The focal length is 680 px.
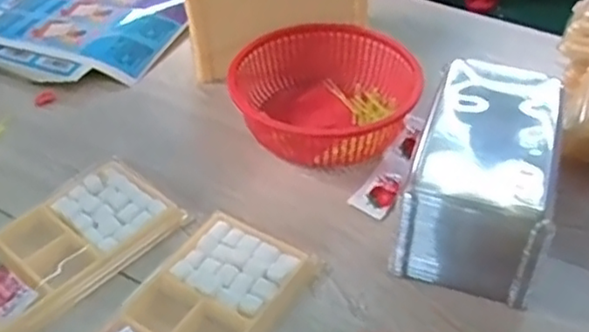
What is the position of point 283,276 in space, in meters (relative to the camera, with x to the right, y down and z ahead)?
(-0.007, 0.064, 0.396)

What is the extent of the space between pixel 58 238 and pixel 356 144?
0.201 metres

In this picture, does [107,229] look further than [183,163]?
No

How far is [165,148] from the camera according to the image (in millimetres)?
508

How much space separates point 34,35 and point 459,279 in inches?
16.69

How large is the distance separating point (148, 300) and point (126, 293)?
2.5 centimetres

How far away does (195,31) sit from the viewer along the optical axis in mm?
540

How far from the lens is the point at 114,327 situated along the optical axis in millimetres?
371

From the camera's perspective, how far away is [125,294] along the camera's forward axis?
1.316 feet

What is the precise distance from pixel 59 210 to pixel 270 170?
14.5 cm

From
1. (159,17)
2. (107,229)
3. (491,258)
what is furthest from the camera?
(159,17)

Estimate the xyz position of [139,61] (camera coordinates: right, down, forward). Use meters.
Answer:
(-0.133, -0.089, 0.583)

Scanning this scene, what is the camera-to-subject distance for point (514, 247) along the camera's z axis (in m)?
0.365

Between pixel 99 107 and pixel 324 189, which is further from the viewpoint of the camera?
pixel 99 107

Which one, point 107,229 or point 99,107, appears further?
point 99,107

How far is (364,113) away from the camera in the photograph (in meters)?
0.528

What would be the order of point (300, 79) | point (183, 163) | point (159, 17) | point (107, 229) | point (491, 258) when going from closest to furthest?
point (491, 258)
point (107, 229)
point (183, 163)
point (300, 79)
point (159, 17)

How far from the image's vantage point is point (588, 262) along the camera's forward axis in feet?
1.361

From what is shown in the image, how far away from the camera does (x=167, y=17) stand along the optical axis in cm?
62.7

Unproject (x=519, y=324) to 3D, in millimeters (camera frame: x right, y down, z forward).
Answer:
(128, 90, 386)

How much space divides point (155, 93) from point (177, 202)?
0.132 meters

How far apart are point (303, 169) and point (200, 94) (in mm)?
126

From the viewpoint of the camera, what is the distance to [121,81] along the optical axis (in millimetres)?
566
